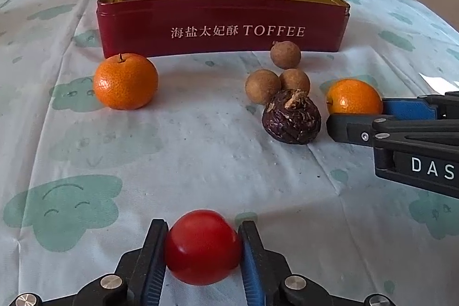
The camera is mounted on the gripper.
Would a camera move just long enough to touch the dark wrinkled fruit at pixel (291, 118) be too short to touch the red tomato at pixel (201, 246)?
No.

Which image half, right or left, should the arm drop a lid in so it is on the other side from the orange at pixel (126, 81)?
Right.

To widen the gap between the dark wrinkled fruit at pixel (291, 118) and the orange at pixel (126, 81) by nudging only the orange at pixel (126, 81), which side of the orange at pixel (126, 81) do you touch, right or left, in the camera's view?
Right.

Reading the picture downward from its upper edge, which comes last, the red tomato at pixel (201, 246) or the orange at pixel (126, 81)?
The red tomato.

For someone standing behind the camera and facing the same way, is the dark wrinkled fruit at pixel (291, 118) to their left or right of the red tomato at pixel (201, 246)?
Right.

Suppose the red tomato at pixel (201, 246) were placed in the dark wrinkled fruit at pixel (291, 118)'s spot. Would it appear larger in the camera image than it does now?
No.

